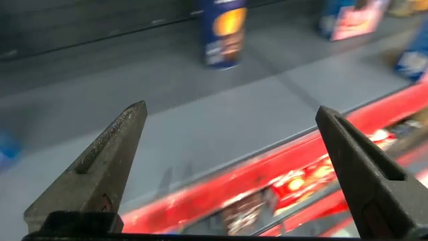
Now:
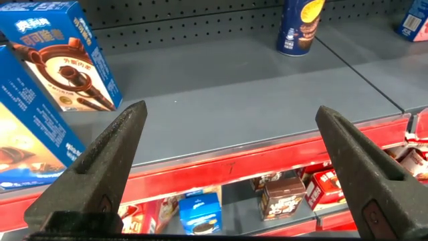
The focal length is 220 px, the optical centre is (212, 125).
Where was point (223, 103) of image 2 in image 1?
[143, 141]
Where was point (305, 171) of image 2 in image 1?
hidden
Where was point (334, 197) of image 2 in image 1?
[289, 199]
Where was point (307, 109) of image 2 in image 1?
[237, 133]
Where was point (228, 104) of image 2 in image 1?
[148, 142]
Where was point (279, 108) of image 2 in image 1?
[206, 136]
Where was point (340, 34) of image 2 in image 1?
[267, 39]
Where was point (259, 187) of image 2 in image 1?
hidden
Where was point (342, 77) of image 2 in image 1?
[272, 89]
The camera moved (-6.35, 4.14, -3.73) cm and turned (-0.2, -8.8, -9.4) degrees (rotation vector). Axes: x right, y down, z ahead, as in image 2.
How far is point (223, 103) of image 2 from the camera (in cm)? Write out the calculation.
Same point in image 1: (143, 141)
Lens distortion: small
Corrected for the turn = (143, 141) rotated by (0.2, 8.8, 9.4) degrees = (177, 131)
Shift in x = 177 - 223 = -46 px
Pixels from centre = 177 - 212 = -35 px
Depth = (focal length × move right - pixels from centre × move ahead) / shift = (220 × (-6.35) - (-35) × (-3.73)) / (-46) = (-1397 - 130.55) / (-46) = -1527.55 / (-46) = 33.2 cm
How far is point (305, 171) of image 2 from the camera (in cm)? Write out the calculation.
Same point in image 1: hidden, so can't triangulate
Estimated depth ≈ 59.6 cm
